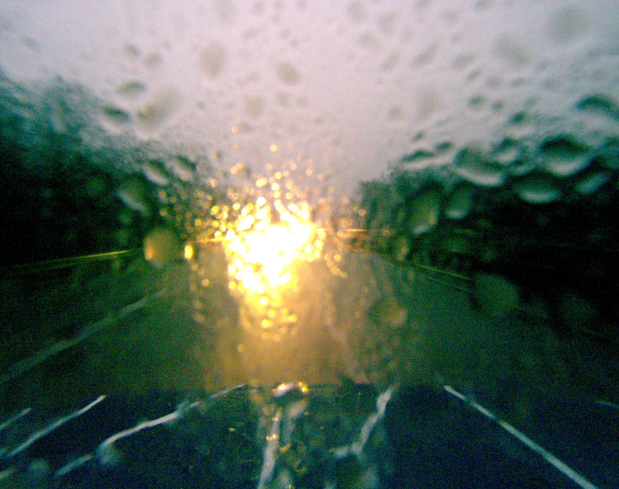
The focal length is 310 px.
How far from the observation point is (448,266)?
10.9 meters

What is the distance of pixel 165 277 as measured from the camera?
11.2 metres

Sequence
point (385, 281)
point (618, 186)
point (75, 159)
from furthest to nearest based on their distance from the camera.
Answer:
point (75, 159), point (618, 186), point (385, 281)

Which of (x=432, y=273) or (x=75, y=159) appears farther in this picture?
(x=75, y=159)

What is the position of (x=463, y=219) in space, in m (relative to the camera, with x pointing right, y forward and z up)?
(27.43, 58.36, 4.70)

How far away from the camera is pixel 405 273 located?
1140 centimetres

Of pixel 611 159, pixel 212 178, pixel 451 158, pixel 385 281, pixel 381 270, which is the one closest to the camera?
pixel 385 281

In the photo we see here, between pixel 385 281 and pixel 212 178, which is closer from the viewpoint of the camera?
pixel 385 281

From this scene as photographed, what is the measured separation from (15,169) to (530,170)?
67026 mm

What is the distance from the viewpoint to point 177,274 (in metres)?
11.9

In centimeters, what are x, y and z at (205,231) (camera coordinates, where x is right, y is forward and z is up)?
(-1520, 4402, 194)

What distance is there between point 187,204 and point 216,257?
59.0m

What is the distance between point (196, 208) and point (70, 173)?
35.1 meters

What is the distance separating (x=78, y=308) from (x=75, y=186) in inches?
1265

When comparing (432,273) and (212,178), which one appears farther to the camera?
(212,178)

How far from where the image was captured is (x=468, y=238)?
10855mm

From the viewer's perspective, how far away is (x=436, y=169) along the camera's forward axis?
78382 millimetres

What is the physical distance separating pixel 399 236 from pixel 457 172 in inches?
2691

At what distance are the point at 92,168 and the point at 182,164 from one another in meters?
34.2

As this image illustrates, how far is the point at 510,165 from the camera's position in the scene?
50979 millimetres

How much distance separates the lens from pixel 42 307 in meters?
6.98

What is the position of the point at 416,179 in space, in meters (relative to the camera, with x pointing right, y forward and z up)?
(26.01, 78.59, 16.19)

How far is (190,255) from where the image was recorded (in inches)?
802
